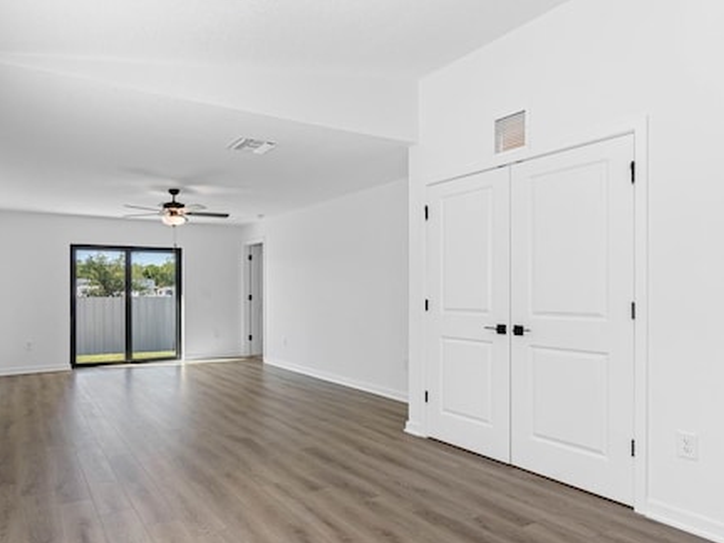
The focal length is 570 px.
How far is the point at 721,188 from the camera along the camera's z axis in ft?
9.54

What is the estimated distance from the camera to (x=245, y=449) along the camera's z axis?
4187mm

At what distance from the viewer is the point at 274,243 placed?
30.5ft

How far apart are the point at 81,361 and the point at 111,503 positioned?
21.5 feet

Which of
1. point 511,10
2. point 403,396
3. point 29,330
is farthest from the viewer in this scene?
point 29,330

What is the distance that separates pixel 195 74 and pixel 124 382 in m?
4.81

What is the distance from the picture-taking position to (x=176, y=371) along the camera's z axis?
8359mm

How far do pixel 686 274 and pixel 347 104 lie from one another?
8.40ft

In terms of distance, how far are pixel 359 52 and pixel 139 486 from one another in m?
3.15

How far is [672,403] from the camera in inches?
121

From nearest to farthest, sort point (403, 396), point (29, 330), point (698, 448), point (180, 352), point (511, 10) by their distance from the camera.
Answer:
point (698, 448)
point (511, 10)
point (403, 396)
point (29, 330)
point (180, 352)

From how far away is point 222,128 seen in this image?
4329 millimetres

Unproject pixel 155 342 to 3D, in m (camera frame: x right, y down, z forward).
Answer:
(-3.56, 1.22, 9.44)

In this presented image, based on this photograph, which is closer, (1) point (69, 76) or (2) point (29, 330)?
(1) point (69, 76)

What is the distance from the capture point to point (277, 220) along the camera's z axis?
917cm

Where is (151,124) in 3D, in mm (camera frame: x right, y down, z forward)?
(-1602, -1112, 4221)

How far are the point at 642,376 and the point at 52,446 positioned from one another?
4076 mm

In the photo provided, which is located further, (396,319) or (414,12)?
(396,319)

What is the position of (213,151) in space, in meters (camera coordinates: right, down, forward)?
(-1.33, -1.06, 5.00)

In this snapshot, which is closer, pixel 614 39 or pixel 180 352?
pixel 614 39

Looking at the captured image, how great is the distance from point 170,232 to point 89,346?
90.4 inches

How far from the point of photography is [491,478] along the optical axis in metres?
3.64

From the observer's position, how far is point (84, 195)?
690 centimetres
